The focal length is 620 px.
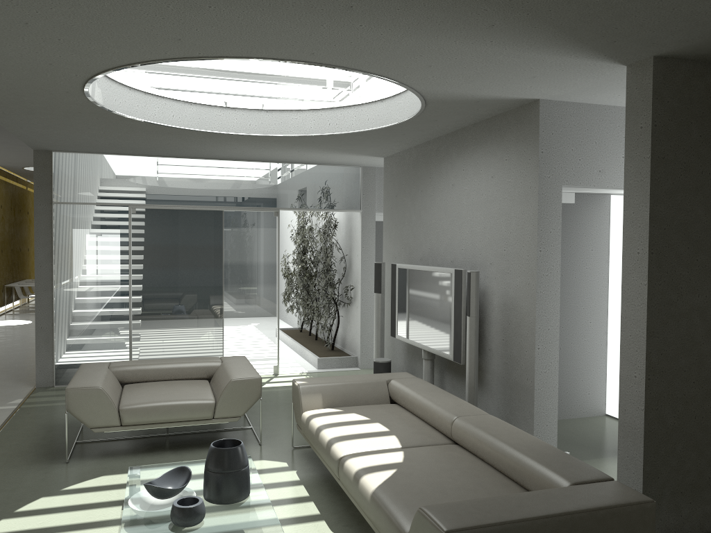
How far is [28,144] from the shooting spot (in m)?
6.57

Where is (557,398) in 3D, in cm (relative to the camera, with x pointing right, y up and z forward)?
(147, -96, 448)

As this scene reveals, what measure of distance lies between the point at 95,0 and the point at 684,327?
11.3 feet

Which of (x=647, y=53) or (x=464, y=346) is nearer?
(x=647, y=53)

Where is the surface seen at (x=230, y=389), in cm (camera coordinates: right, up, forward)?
(-101, -99, 497)

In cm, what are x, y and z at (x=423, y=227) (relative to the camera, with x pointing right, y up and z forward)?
(69, 39, 626)

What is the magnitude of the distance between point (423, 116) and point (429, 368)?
2.29m

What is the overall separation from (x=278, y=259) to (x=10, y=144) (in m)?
5.77

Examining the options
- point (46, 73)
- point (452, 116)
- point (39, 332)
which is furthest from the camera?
point (39, 332)

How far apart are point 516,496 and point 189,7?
8.44 ft

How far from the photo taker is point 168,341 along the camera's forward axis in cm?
742

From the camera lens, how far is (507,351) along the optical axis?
4751 millimetres

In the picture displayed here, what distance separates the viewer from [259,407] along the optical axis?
6244mm

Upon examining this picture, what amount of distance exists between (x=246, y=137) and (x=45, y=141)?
7.19ft

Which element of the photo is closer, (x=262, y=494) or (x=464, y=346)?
(x=262, y=494)

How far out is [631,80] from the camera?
3504 mm

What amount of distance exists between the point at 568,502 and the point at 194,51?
9.49ft

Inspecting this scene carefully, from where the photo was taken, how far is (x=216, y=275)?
757 cm

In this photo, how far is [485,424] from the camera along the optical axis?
3707mm

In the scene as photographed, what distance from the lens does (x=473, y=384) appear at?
4637mm

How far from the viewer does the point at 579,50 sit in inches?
128

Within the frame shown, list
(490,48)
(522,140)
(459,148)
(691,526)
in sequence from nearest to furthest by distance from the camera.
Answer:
(490,48) → (691,526) → (522,140) → (459,148)
